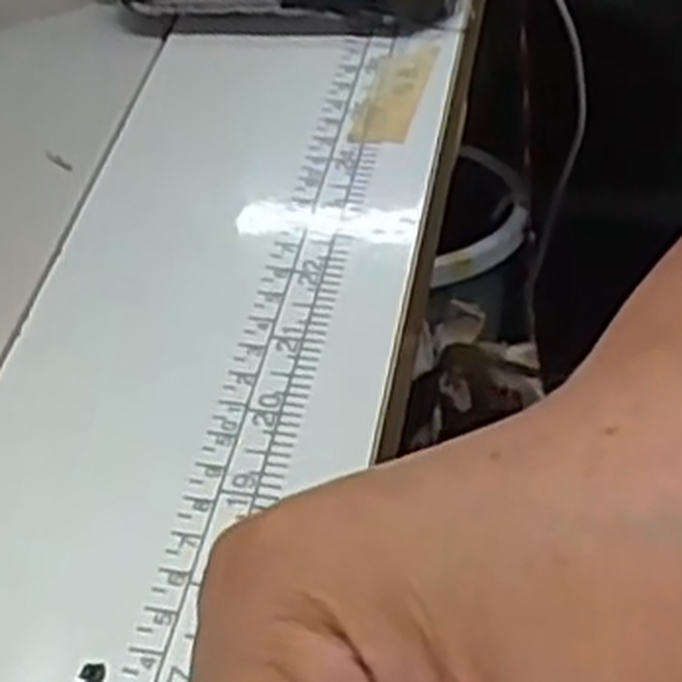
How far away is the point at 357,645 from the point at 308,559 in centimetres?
1.2

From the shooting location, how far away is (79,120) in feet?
1.271

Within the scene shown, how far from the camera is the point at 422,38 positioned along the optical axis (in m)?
0.399

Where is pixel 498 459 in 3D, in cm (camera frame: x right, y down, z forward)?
(2.2, 1.7, 16.1)

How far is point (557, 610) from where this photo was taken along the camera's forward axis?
148 mm

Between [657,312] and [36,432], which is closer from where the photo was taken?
[657,312]

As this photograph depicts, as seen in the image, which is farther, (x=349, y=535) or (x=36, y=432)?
(x=36, y=432)

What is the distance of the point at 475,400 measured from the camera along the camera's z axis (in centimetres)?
51.8

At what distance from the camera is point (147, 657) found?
0.255 m

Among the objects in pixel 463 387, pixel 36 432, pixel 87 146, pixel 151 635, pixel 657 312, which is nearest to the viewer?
pixel 657 312

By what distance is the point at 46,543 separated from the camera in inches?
10.94

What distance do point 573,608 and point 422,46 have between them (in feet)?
0.934

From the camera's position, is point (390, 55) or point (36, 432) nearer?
point (36, 432)

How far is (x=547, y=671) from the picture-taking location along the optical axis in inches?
5.78

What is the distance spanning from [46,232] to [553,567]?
242mm

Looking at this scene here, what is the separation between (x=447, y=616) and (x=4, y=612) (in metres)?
0.152

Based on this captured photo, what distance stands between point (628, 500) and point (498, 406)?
364 mm

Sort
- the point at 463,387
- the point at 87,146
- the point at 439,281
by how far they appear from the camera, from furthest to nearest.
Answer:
the point at 439,281
the point at 463,387
the point at 87,146

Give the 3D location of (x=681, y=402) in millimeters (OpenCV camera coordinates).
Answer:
(50, 9, 168)

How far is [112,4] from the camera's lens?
16.84 inches

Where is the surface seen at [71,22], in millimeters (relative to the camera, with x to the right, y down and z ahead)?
(-102, -120, 430)

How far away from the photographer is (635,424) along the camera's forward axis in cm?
16.5

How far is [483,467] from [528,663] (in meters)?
0.027
